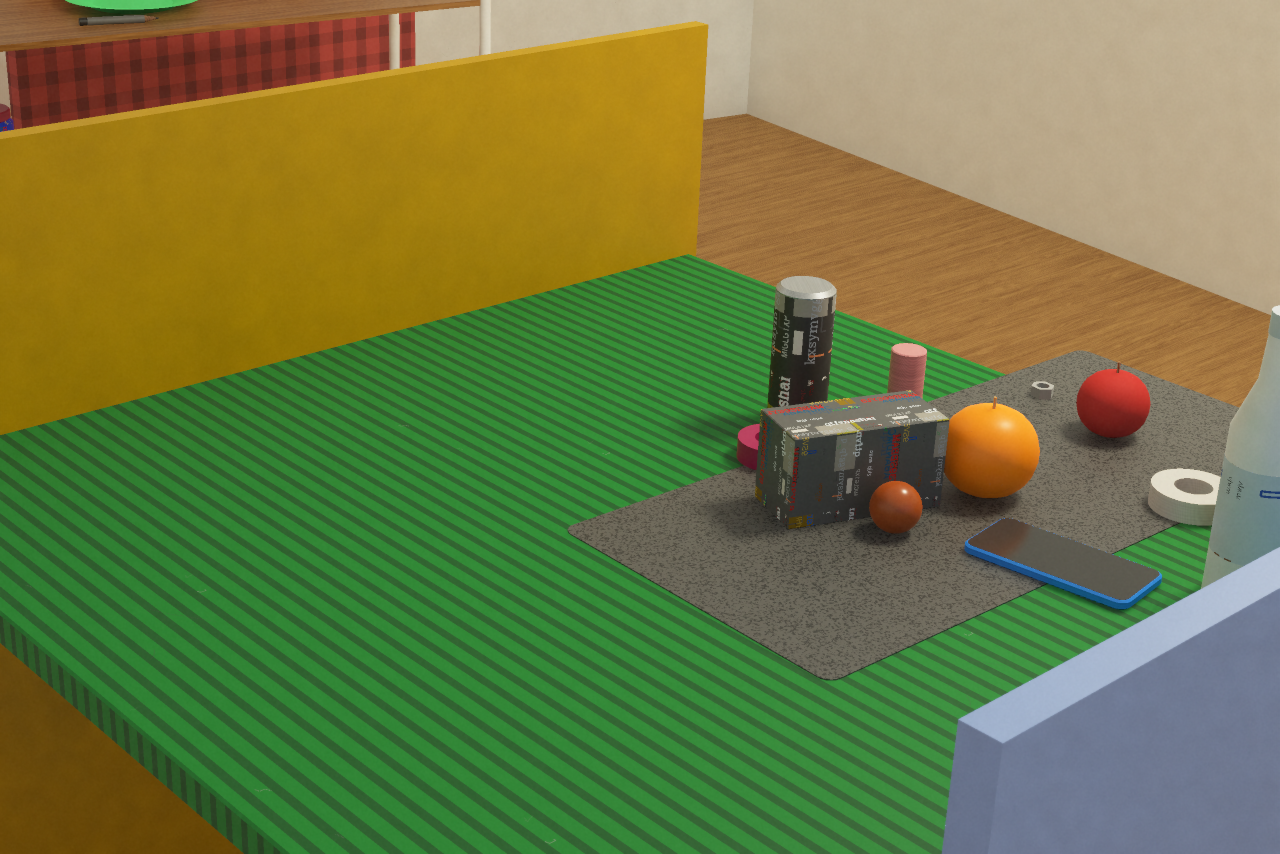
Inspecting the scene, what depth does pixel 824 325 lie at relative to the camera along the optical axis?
1.695 metres

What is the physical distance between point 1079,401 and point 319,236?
28.18 inches

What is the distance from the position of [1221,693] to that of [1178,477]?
0.871 meters

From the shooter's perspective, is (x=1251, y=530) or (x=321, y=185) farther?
(x=321, y=185)

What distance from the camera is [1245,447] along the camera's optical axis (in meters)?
1.419

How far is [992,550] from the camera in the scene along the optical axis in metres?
1.523

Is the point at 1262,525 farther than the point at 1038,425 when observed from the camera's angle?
No

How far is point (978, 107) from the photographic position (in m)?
4.844

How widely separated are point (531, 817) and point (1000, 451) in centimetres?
57.5

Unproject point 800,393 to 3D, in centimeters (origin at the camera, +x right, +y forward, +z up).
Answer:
(14.1, 171.5, 2.9)

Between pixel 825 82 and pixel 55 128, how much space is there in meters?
3.886

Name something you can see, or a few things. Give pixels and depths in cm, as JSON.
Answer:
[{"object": "box", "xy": [847, 455], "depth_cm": 155.4}, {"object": "can", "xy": [801, 341], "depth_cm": 169.5}]

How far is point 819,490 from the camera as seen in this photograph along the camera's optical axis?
1.557m

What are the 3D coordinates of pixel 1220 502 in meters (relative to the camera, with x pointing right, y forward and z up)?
(0.432, 1.453, -0.056)

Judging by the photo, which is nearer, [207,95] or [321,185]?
[321,185]

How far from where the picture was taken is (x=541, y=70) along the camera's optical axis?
1.949 meters

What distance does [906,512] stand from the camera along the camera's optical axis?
153.8 cm

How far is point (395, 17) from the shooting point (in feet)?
10.627
